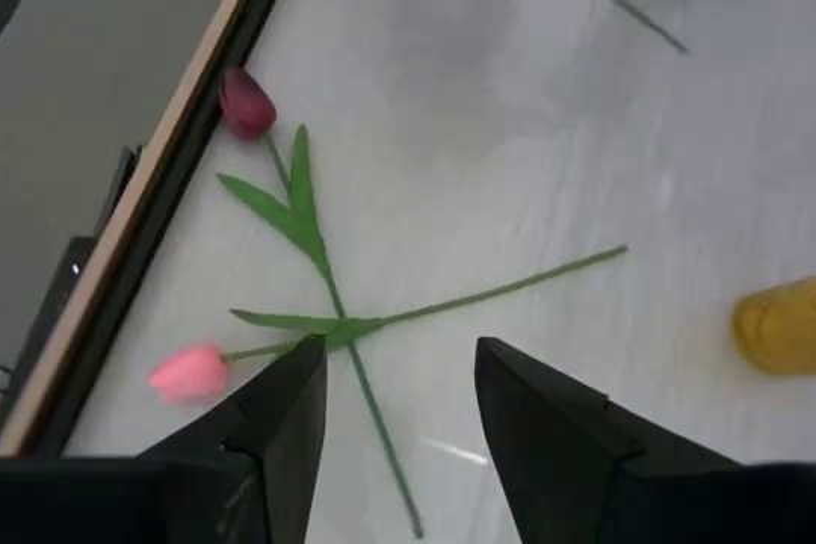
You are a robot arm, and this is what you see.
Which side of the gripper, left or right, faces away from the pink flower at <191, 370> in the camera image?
right
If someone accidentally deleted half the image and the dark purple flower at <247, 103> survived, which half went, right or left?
right
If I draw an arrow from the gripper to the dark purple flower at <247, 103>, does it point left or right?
left
